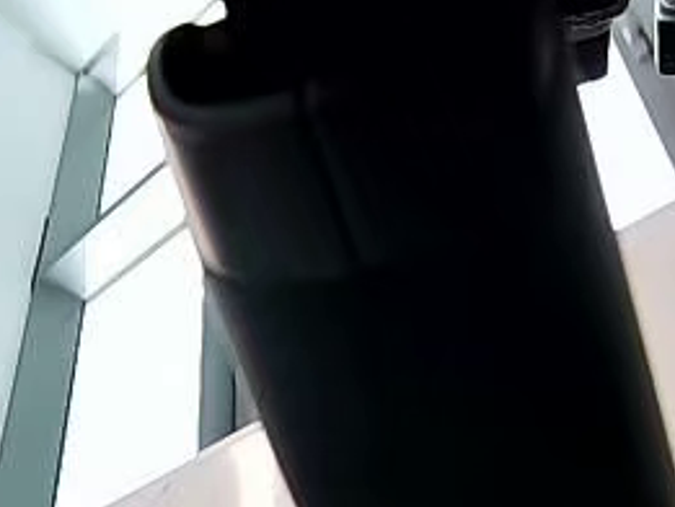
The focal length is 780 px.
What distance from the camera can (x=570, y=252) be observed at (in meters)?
0.047

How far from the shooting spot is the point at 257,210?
0.048m

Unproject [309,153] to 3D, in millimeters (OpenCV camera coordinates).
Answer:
(-2, -6, 46)

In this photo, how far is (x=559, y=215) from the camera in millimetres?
46

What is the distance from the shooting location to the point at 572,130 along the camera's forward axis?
46 mm

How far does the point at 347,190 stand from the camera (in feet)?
0.151

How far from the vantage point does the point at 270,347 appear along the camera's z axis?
51 millimetres

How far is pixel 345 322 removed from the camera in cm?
4.9

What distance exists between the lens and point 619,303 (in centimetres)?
5.0

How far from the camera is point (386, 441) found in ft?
0.168
